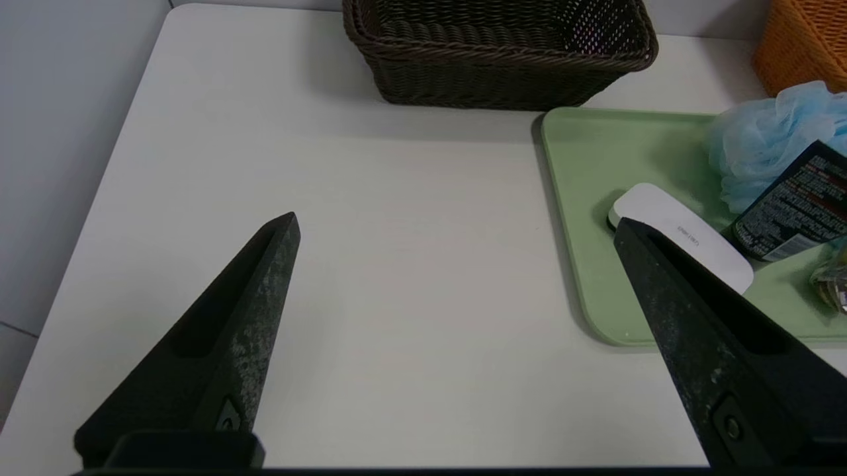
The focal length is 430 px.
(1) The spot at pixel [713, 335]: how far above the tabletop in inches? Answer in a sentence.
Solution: It's 10.4 inches up.
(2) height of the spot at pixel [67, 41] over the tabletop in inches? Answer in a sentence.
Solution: Its height is 2.5 inches.
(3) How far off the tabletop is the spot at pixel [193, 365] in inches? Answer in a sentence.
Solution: Its height is 10.3 inches.
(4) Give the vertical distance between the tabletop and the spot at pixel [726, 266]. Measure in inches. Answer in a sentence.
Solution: Its height is 1.3 inches.
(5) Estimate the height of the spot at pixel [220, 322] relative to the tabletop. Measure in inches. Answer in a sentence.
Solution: It's 10.1 inches up.
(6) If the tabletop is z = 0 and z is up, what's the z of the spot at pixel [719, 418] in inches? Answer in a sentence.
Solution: It's 10.1 inches up.
